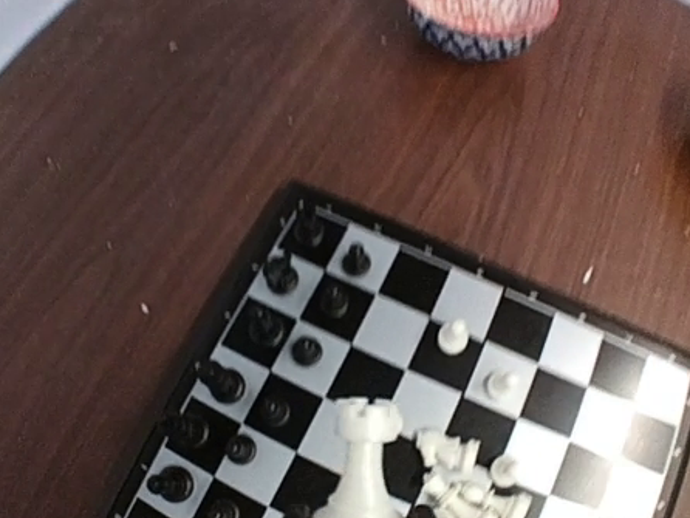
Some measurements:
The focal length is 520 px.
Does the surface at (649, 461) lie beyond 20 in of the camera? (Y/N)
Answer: N
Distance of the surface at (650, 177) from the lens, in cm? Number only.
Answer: 33.0
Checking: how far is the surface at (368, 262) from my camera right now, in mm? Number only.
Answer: 285
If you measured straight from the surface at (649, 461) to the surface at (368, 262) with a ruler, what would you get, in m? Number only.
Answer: 0.194
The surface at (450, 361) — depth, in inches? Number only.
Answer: 10.5
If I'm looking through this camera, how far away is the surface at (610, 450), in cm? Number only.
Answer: 24.2
